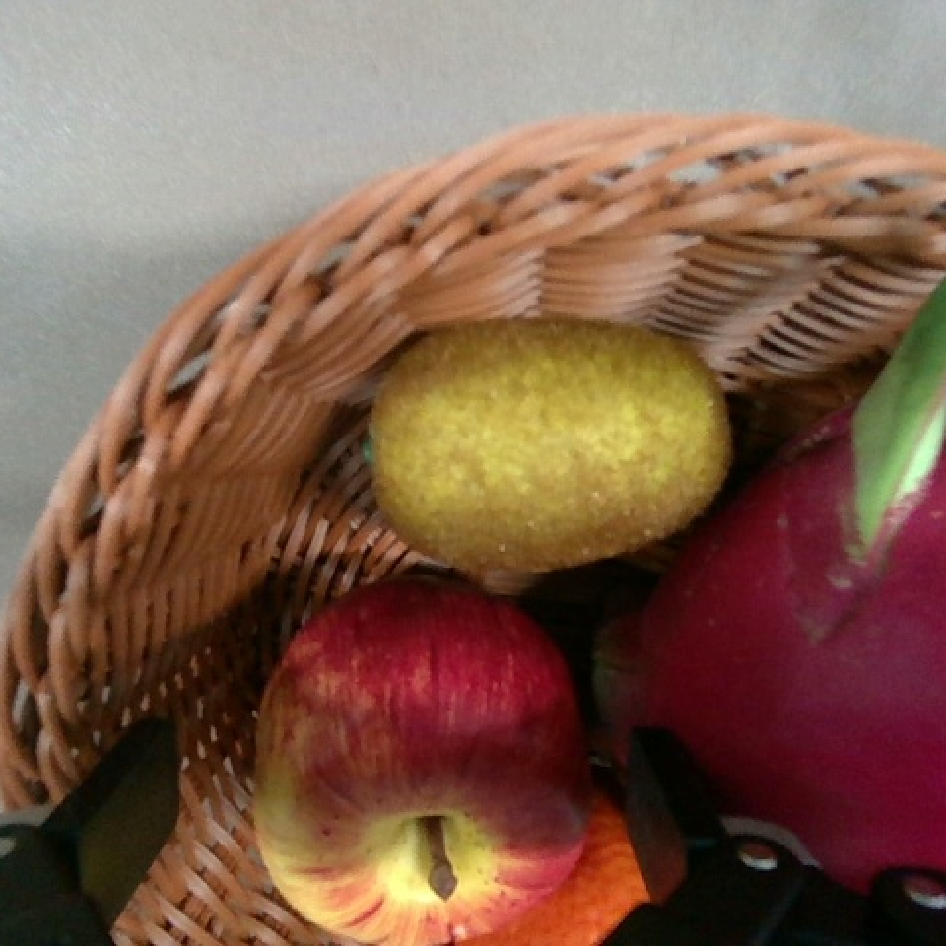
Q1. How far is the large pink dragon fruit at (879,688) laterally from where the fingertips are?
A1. 6.9 centimetres right

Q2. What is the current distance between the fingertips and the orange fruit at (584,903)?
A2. around 4.6 centimetres

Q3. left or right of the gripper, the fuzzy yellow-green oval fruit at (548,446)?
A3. right

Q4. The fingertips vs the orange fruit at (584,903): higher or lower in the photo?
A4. higher

